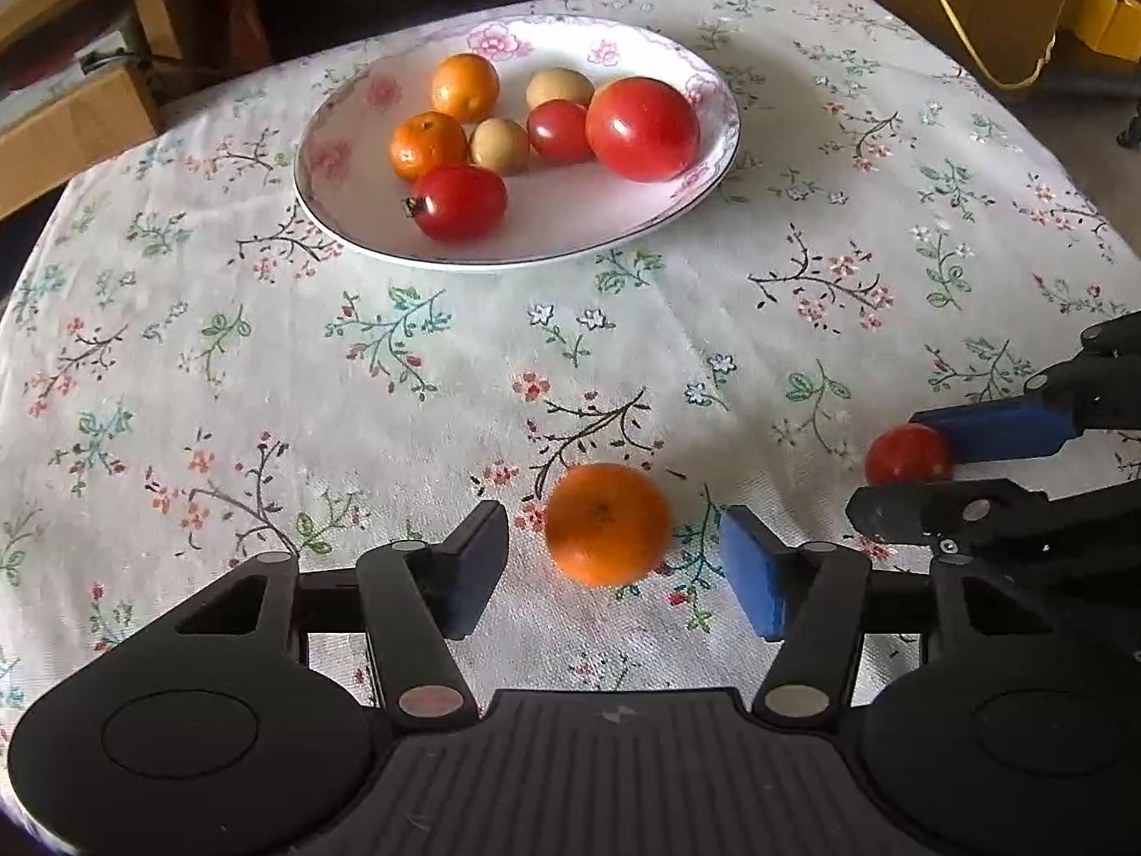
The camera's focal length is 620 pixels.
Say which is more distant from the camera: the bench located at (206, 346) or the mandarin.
the bench
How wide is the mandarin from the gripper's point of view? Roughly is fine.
approximately 3 centimeters
